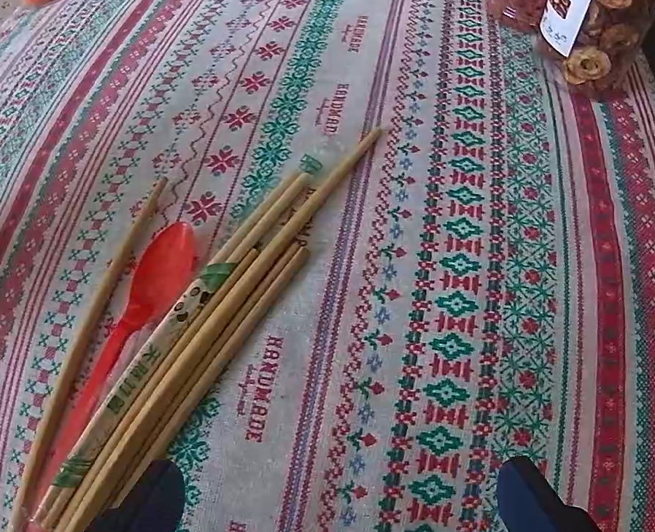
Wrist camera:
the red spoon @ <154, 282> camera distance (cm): 17.9
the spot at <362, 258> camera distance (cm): 18.2
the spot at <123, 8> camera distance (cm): 29.4
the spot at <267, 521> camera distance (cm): 13.9
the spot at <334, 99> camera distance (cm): 22.4
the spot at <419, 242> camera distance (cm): 18.4
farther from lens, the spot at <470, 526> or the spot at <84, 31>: spot at <84, 31>
